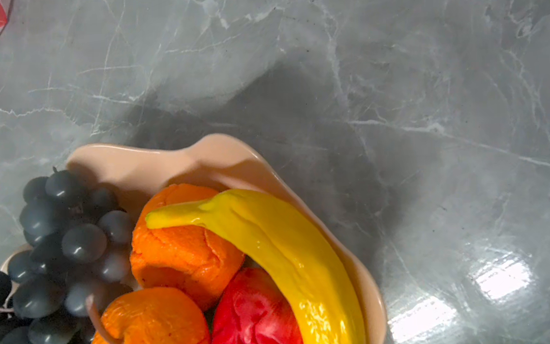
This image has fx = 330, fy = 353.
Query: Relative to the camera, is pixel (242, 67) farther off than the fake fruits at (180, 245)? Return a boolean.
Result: True
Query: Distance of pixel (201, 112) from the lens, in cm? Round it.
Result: 25
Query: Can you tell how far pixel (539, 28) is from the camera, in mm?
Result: 172
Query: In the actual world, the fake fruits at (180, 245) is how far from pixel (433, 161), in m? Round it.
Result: 0.15
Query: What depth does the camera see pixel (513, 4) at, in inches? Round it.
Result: 7
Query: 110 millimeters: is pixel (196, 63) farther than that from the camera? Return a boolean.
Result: True
